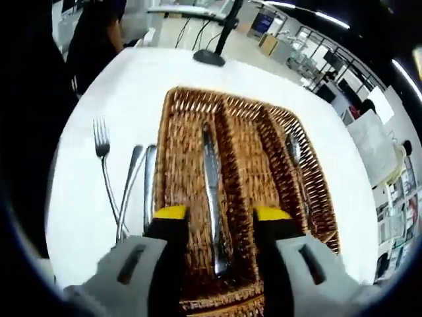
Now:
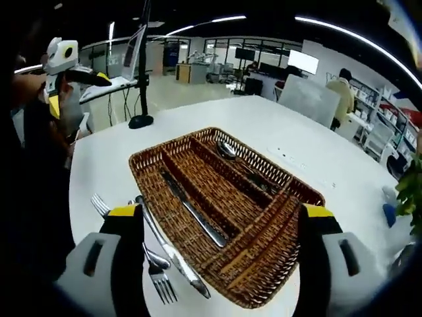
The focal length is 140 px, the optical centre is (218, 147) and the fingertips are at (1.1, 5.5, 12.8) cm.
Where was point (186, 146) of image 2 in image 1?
[251, 115]
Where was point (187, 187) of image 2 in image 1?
[227, 171]
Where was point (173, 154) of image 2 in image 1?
[231, 114]
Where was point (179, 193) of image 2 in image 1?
[210, 172]
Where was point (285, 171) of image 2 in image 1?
[335, 221]
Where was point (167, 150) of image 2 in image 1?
[227, 106]
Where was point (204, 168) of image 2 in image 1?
[258, 156]
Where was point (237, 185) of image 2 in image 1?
[282, 201]
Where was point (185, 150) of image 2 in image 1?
[247, 118]
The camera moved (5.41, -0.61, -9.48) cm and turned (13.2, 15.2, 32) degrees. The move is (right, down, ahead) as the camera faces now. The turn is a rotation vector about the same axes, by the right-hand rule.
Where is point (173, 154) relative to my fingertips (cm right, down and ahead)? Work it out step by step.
Same point in image 1: (231, 114)
Lens distortion: too large to triangulate
Depth by eye ~ 34.2 cm
Right of the camera ~ -11.3 cm
Down from the camera ~ 1.7 cm
Offset = (right, down, depth) - fingertips = (-11.3, 1.7, 34.2) - (1.1, 5.5, 12.8) = (-12.4, -3.8, 21.4) cm
Would the fingertips close on that exact spot? no
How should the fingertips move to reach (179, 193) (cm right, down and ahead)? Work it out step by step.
Same point in image 1: (210, 172)
Lens distortion: too large to triangulate
Depth by eye ~ 25.8 cm
Right of the camera ~ -7.8 cm
Down from the camera ~ 9.0 cm
Offset = (right, down, depth) - fingertips = (-7.8, 9.0, 25.8) - (1.1, 5.5, 12.8) = (-8.9, 3.5, 13.0) cm
Would the fingertips close on that exact spot? no
